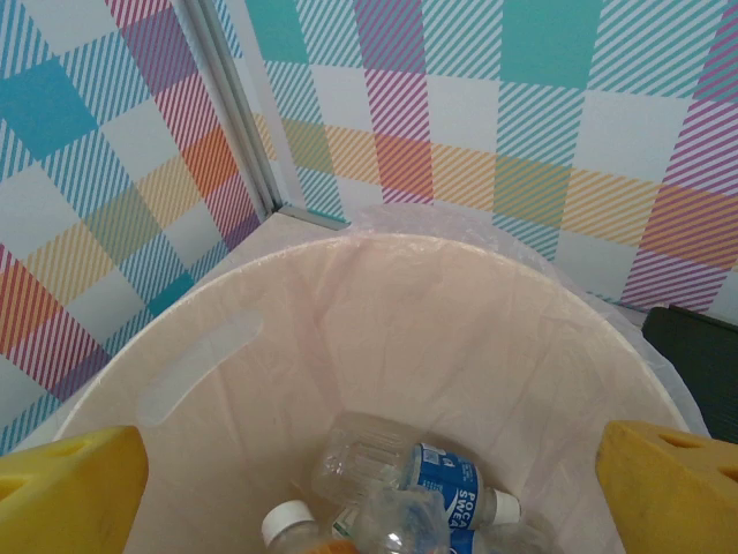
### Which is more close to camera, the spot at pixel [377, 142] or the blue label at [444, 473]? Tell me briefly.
Looks like the blue label at [444, 473].

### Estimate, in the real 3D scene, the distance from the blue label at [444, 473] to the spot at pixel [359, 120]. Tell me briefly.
Best guess: 0.465 m.

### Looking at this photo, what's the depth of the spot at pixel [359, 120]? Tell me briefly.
Maybe 0.621 m.

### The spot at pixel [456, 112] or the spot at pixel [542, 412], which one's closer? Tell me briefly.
I'd say the spot at pixel [542, 412].

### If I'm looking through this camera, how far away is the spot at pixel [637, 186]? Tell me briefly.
About 0.470 m from the camera.

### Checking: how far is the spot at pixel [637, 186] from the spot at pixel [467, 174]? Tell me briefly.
About 0.192 m, straight-line.

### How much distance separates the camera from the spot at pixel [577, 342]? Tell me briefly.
0.214 m or so.

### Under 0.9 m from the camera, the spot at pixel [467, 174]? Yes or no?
yes

